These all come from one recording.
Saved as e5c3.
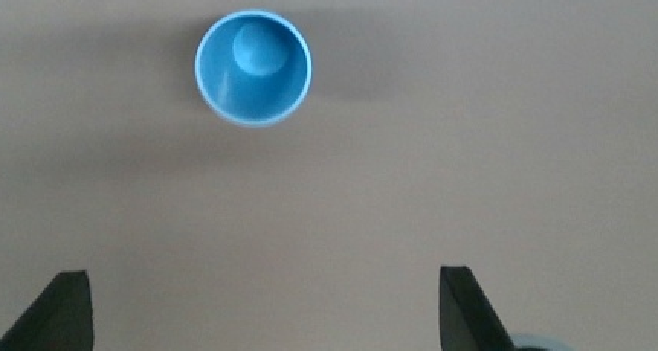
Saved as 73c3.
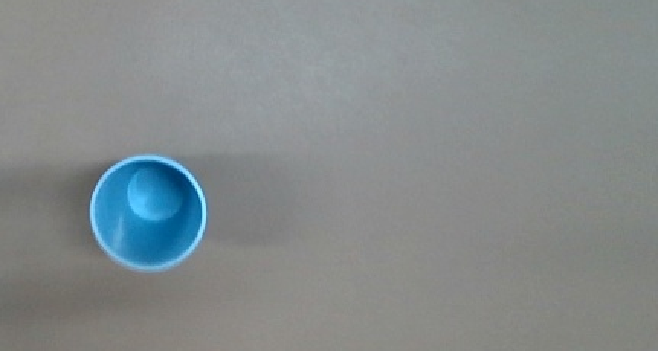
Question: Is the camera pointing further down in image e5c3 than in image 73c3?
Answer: Yes

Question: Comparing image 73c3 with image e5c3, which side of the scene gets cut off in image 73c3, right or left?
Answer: Left

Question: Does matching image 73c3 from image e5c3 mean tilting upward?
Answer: Yes

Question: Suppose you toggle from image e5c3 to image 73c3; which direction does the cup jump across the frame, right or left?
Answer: Left

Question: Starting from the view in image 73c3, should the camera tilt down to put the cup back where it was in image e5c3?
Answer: Yes

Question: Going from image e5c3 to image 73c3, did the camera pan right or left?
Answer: Right

